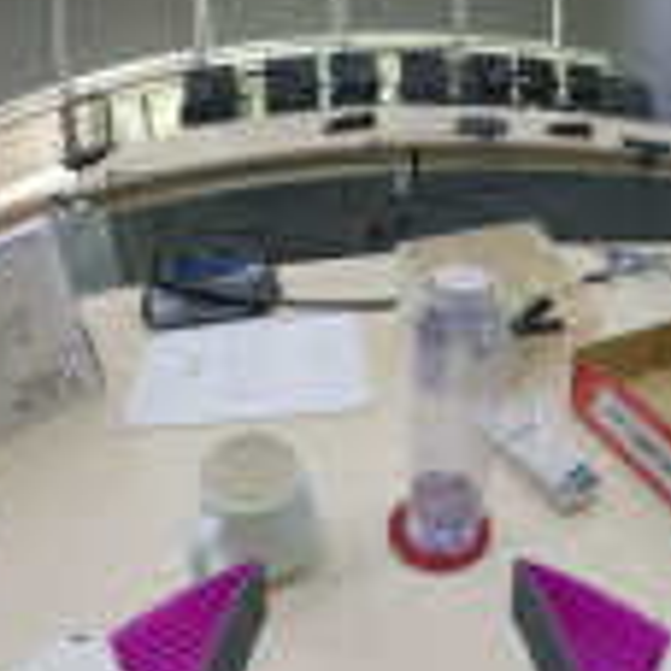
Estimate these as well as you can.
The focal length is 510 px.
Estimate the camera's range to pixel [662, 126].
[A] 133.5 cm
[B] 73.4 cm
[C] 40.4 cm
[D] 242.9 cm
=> D
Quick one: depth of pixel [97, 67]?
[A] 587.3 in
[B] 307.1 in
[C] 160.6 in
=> C
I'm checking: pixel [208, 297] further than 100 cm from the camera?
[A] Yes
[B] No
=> B
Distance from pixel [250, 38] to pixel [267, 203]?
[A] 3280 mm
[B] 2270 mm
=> A
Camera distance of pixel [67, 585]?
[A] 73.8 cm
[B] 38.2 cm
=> B
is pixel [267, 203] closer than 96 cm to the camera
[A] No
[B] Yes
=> A
